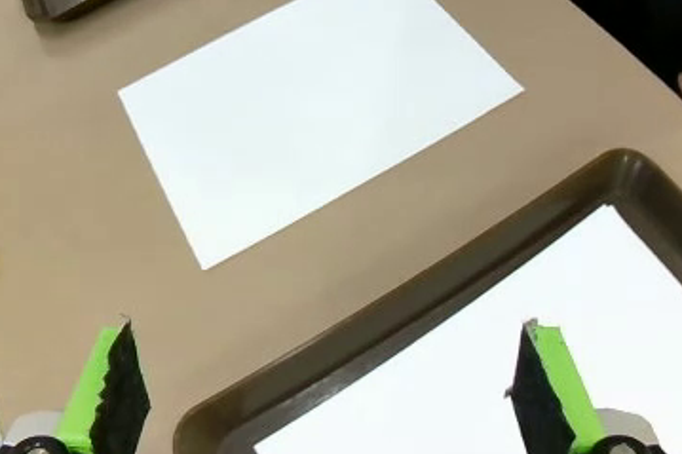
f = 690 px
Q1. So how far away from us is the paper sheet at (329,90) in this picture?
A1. 57.9 cm

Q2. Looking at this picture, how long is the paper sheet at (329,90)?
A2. 29.1 cm

